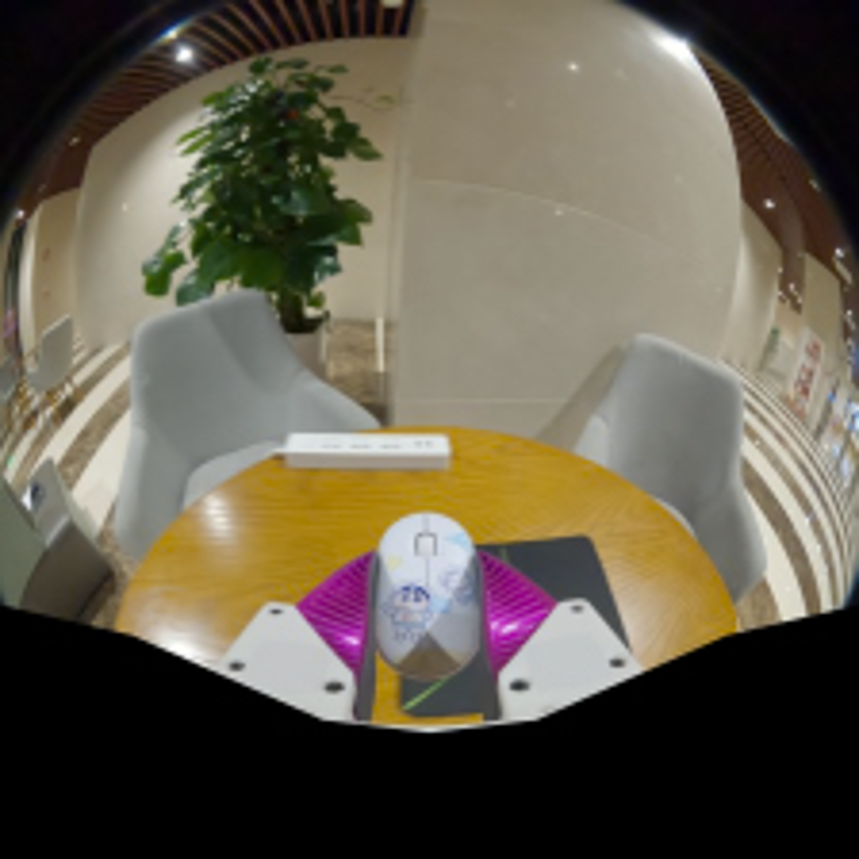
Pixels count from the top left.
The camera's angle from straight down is 54°.
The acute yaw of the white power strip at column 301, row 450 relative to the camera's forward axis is 83°.
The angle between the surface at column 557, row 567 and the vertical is 90°.
